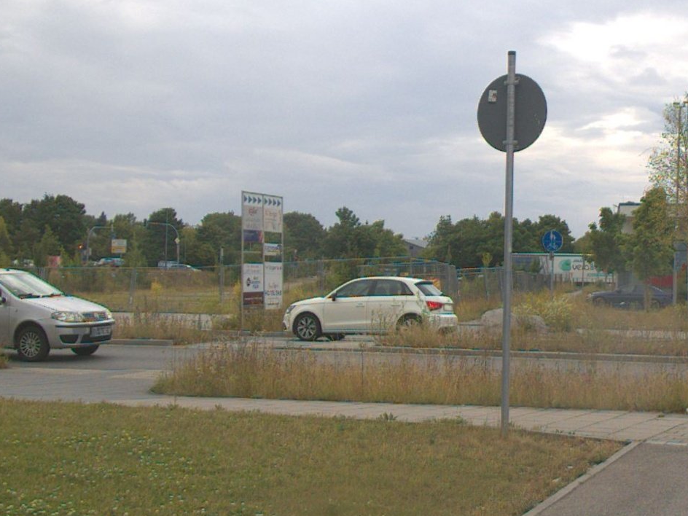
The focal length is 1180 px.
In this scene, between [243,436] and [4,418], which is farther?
[4,418]

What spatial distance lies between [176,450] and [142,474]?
0.84 meters

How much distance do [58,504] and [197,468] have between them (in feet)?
4.01

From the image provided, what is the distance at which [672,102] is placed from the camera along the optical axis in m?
35.1

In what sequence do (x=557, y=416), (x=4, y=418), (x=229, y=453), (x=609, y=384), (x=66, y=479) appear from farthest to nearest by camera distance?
(x=609, y=384) > (x=557, y=416) > (x=4, y=418) > (x=229, y=453) > (x=66, y=479)

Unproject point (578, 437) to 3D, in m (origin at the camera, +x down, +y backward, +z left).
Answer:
(1.38, -9.33, -1.87)

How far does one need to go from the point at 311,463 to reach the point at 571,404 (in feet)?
16.1

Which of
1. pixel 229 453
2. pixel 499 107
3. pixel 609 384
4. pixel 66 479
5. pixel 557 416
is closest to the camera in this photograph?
pixel 66 479

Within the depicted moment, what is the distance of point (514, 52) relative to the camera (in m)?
9.09

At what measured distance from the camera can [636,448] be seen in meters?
8.74

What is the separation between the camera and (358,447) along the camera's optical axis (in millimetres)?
8874

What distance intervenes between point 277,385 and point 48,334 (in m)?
7.39

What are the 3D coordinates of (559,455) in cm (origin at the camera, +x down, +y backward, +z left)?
(141, -872, -161)

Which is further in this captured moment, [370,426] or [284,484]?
[370,426]

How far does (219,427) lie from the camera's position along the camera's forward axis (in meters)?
9.62

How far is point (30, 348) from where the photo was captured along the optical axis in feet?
66.7

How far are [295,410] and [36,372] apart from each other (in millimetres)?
7058

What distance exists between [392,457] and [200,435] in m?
1.66

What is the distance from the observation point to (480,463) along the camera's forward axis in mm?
8253

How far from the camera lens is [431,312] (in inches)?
924

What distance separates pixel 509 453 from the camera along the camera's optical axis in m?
8.55

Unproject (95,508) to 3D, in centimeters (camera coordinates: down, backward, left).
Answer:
(132, -678, 136)

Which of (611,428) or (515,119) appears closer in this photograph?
(515,119)
